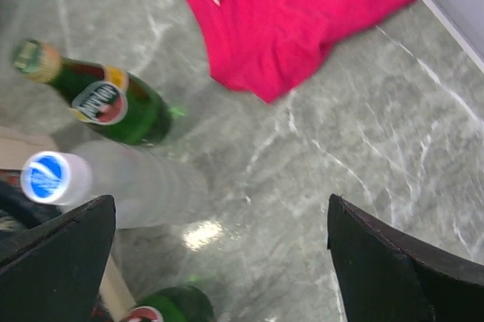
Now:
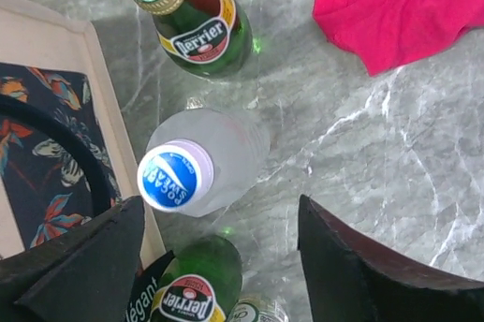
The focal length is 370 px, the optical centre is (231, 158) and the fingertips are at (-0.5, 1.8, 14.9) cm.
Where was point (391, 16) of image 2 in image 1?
[266, 55]
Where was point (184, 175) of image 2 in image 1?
[54, 168]
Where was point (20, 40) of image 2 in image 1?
out of view
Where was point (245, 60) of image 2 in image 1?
[169, 125]
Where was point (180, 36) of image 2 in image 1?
[77, 101]
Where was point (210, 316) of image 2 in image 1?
out of view
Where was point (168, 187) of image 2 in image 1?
[42, 182]
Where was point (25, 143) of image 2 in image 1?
out of view
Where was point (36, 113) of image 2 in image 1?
out of view
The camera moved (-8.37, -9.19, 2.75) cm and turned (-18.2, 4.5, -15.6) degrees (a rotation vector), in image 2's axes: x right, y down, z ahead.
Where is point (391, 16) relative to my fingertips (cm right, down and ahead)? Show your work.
In image 1: (266, 55)
Lens distortion: small
Without the rotation = (266, 55) rotated by (18.2, -4.5, 15.6) degrees = (288, -74)
Parallax in x = 288 − 391 = -103 px
Pixels from centre = 288 − 231 = 57 px
Depth = (focal length × move right − pixels from centre × move ahead) / parallax = (370 × (-8.37) − 57 × 2.75) / (-103) = (-3096.9 − 156.75) / (-103) = -3253.65 / (-103) = 31.6 cm
Right of the camera ≈ 13.9 cm
Down from the camera ≈ -12.4 cm
Offset = (right, down, depth) − fingertips = (13.9, -12.4, 31.6) − (-0.5, 1.8, 14.9) = (14.4, -14.2, 16.7) cm
Between the fingers? no
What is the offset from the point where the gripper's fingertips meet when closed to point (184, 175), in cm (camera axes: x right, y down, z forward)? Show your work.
In image 1: (54, 168)
Lens distortion: small
Without the rotation = (54, 168) rotated by (18.2, -4.5, 15.6) degrees = (25, -13)
Parallax in y = -13 − 175 = -188 px
Pixels from centre = -13 − 158 = -171 px
Depth = (focal length × move down − pixels from centre × move ahead) / parallax = (370 × (-9.19) − (-171) × 2.75) / (-188) = (-3400.3 − (-470.25)) / (-188) = -2930.05 / (-188) = 15.6 cm
Right of the camera = (x − centre x) × depth / focal length = (184 − 231) × 15.6 / 370 = -2.0 cm
Down from the camera = (y − centre y) × depth / focal length = (175 − 158) × 15.6 / 370 = 0.7 cm
Offset = (right, down, depth) − fingertips = (-2.0, 0.7, 15.6) − (-0.5, 1.8, 14.9) = (-1.5, -1.1, 0.7) cm
Between the fingers? maybe
